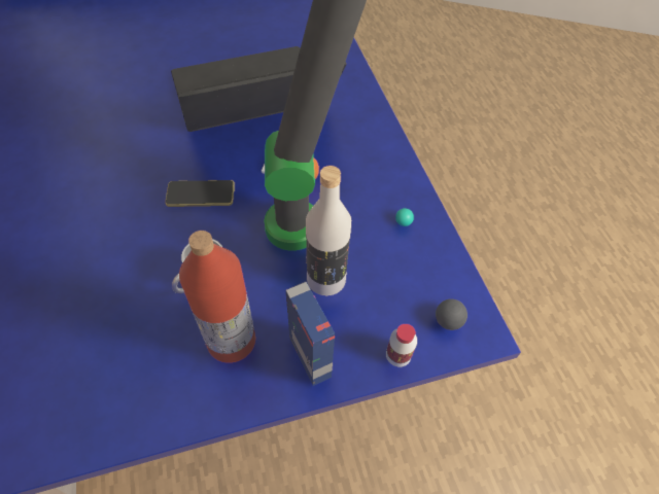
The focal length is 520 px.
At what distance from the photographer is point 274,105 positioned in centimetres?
122.0

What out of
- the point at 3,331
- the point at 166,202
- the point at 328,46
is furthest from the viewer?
the point at 166,202

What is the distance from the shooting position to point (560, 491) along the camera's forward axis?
1.49 m

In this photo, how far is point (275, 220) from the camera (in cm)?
104.6

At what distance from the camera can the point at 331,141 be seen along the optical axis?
123.0cm

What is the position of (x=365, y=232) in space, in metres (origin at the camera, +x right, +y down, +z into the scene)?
(0.074, -0.031, 1.079)

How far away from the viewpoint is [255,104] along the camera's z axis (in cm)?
117.8

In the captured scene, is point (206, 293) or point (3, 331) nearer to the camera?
point (206, 293)

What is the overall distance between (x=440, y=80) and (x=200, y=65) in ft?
4.96

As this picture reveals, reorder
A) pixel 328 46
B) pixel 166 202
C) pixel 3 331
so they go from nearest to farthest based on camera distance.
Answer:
pixel 328 46 → pixel 3 331 → pixel 166 202

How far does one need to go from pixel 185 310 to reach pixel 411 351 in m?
0.42

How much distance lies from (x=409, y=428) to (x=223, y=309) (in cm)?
102.5

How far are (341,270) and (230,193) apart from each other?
33.9 centimetres

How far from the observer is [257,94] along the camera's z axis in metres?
1.12

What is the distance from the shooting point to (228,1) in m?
1.56

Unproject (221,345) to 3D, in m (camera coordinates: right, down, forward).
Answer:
(-0.177, 0.161, 0.846)

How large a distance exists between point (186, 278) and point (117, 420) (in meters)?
0.31

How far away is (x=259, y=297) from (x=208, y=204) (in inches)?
10.07

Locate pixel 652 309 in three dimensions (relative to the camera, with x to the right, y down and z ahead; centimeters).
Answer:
(114.8, 22.2, 183.5)

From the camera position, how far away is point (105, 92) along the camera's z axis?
4.303 feet

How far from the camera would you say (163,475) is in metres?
1.48

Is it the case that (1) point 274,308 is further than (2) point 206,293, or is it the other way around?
(1) point 274,308
